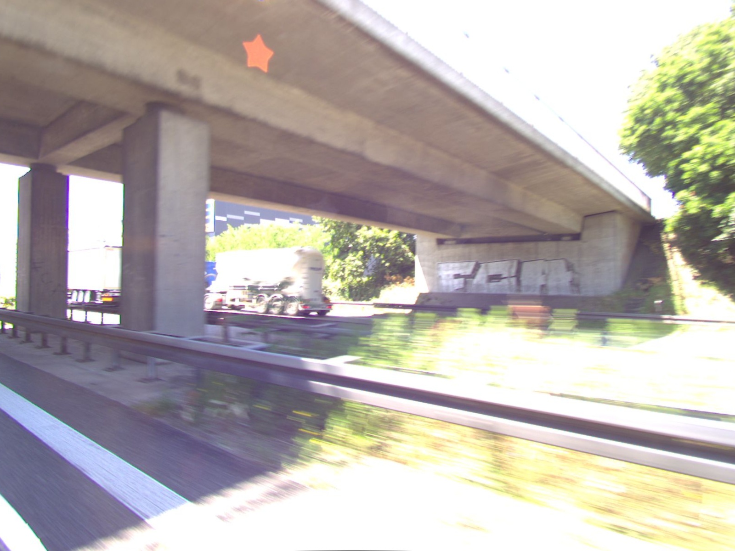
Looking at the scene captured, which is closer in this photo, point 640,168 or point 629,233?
point 629,233

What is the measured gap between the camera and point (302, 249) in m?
23.9

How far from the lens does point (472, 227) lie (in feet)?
104

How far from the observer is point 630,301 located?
23939mm

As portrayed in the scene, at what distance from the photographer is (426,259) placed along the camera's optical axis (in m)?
33.8

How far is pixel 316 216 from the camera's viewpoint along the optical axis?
23.5 m

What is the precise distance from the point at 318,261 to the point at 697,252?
71.5 feet

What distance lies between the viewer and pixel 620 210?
26.3m

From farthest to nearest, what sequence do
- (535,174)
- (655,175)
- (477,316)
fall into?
1. (655,175)
2. (535,174)
3. (477,316)

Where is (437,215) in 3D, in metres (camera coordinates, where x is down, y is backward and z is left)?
(-3.53, -27.95, -4.23)

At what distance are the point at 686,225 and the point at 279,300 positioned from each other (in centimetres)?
2663

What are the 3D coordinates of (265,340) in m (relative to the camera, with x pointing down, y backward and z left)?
(1.71, -12.27, 2.75)

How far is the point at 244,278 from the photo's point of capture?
5887 mm

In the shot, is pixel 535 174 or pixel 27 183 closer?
pixel 27 183

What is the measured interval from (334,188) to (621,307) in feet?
51.7

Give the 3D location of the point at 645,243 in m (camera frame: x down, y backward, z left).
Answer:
(-1.96, -29.43, -17.54)

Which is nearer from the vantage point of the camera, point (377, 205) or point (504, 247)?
point (377, 205)

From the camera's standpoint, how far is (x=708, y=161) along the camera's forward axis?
22.0 m

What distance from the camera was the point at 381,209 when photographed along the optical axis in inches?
1002

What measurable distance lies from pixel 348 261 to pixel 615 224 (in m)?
15.1

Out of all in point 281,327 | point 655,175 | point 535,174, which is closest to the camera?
point 281,327

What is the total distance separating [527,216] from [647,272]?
35.7 feet

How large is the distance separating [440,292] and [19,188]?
995 inches
